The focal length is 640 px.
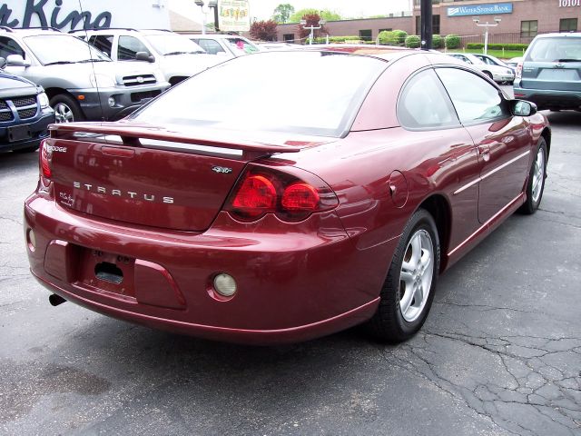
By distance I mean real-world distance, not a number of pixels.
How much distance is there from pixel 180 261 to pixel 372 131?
120 centimetres

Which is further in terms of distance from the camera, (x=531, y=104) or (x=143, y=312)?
(x=531, y=104)

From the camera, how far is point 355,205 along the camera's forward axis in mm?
2738

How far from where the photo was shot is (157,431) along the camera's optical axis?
2.60m

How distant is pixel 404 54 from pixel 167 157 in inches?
71.8

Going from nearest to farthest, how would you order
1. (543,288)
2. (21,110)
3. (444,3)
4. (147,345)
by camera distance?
(147,345)
(543,288)
(21,110)
(444,3)

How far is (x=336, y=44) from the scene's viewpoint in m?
4.00

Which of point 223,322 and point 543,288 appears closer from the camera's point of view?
point 223,322

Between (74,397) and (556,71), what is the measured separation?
11203mm

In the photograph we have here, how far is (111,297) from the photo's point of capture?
2855 millimetres

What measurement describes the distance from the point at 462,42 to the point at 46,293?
224ft

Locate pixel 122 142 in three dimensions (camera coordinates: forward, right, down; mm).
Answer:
(2838, -744, -335)

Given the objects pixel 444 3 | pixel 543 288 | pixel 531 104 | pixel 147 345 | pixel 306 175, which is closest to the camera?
pixel 306 175

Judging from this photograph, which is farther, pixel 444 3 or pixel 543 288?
pixel 444 3

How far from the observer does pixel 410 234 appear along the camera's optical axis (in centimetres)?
320

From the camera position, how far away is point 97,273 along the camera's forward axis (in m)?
2.91

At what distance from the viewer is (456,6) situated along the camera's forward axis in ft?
224

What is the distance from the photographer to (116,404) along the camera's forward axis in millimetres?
2801

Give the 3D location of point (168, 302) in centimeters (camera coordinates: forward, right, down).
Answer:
(270, -51, 35)

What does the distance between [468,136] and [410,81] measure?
58 centimetres

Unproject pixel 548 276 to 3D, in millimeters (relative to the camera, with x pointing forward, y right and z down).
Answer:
(4414, 1775, 402)

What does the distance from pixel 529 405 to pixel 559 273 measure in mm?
1902

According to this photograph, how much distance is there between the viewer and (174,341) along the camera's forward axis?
3.40 m
